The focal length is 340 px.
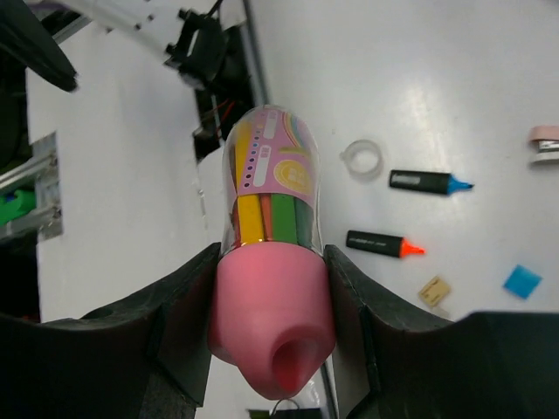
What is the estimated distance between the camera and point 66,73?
11.0 cm

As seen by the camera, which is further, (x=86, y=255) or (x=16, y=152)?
(x=16, y=152)

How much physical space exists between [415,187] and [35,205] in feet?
2.718

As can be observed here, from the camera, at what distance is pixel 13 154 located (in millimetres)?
1501

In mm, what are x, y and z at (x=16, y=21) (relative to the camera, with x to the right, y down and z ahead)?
(-82, -56, 103)

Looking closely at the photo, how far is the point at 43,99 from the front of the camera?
0.804m

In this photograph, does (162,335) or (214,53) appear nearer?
(162,335)

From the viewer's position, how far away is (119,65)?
2.319 feet

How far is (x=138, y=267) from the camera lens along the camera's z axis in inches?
24.60

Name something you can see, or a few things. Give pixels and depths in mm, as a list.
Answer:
- desk (419, 78): 457 mm
- markers (380, 243): 440 mm
- pen tube (269, 187): 138 mm

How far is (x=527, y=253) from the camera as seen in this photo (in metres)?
0.386

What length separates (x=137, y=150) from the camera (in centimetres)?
65.9

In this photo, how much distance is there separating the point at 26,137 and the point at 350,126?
1701mm

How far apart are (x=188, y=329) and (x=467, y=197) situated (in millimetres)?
410

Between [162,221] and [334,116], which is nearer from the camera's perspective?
[334,116]

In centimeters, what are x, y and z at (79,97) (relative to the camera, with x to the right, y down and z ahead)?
(-46.0, -24.3, 75.0)

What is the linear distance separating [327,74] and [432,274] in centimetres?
32.0

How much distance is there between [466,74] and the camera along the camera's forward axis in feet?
1.422
